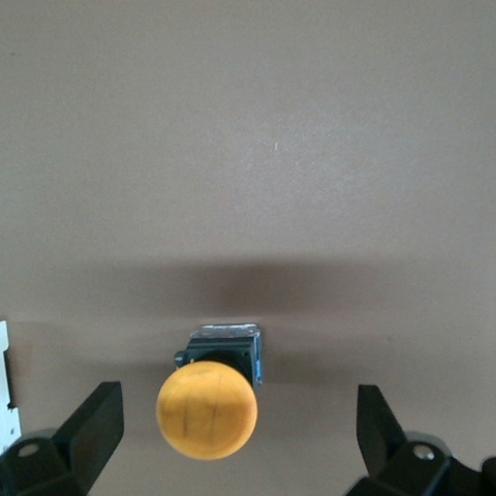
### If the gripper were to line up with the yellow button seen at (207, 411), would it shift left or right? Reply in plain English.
left

